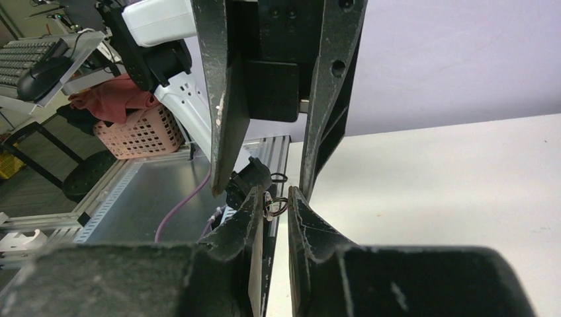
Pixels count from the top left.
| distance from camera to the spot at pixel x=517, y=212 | 19.7 inches |
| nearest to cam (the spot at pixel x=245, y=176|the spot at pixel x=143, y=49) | The spot at pixel x=143, y=49 |
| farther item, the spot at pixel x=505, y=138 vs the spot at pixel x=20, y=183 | The spot at pixel x=20, y=183 |
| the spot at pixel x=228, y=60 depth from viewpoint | 6.4 inches |
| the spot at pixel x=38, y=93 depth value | 19.0 inches |
